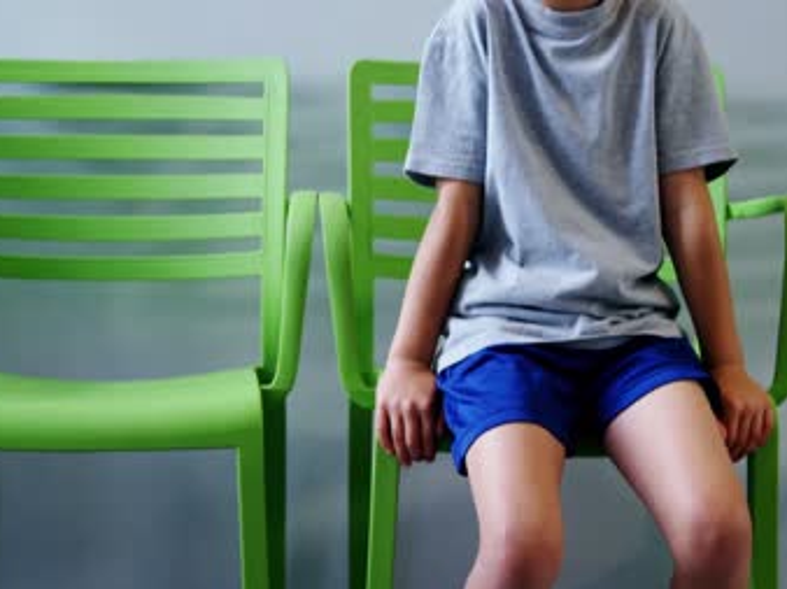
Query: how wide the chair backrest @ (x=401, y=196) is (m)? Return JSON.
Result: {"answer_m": 0.5}
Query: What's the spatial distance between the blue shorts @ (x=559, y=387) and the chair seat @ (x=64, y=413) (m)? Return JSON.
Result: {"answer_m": 0.5}
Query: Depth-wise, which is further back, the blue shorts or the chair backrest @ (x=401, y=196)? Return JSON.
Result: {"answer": "chair backrest"}
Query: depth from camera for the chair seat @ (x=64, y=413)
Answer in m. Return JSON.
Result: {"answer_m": 1.9}
